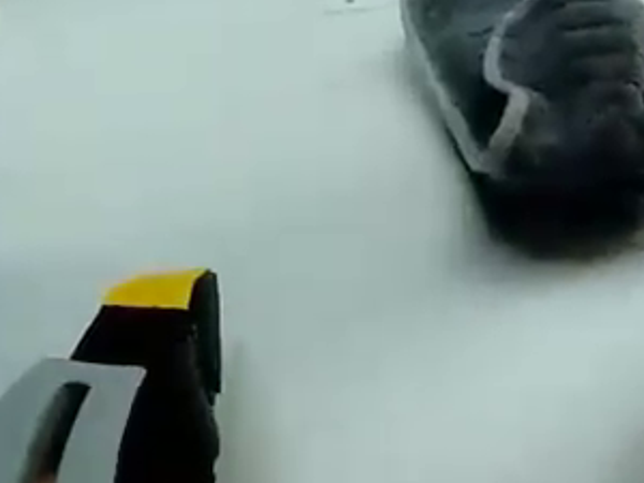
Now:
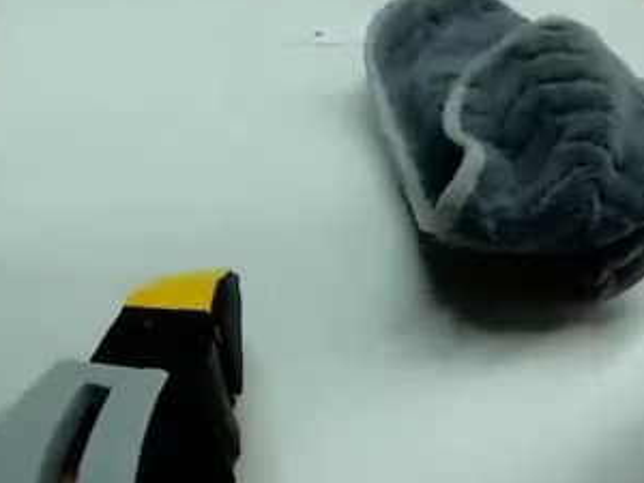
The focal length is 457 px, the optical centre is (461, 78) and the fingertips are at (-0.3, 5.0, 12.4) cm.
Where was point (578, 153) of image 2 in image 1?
[611, 92]
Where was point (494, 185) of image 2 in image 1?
[537, 125]
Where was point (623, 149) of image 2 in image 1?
out of view
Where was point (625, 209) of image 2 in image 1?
out of view
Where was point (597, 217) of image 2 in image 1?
[632, 150]
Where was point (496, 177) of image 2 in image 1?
[539, 118]
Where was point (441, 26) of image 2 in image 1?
out of view
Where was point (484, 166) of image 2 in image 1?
[527, 108]
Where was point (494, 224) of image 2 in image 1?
[540, 161]
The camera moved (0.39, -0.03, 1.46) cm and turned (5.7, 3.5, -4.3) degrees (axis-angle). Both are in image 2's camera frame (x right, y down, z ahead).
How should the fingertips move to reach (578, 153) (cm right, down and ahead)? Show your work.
In image 1: (611, 92)
Lens distortion: small
With the camera's turn undone = (611, 92) rotated by (-5.7, -3.5, 4.3) degrees = (579, 147)
Parallax in y = 147 - 153 = -6 px, too small to triangulate
Estimated depth ~ 15.0 cm
Right of the camera ~ 4.0 cm
Down from the camera ~ 2.5 cm
Offset = (right, down, depth) - fingertips = (4.0, 2.5, 15.0) - (-0.3, 5.0, 12.4) = (4.3, -2.5, 2.6) cm
Would closing now pinch that exact spot? no
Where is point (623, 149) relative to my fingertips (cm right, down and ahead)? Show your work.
In image 1: out of view, so can't triangulate
Estimated depth ~ 15.7 cm
Right of the camera ~ 5.9 cm
Down from the camera ~ 2.6 cm
Offset = (right, down, depth) - fingertips = (5.9, 2.6, 15.7) - (-0.3, 5.0, 12.4) = (6.2, -2.4, 3.3) cm
Would closing now pinch that exact spot? no
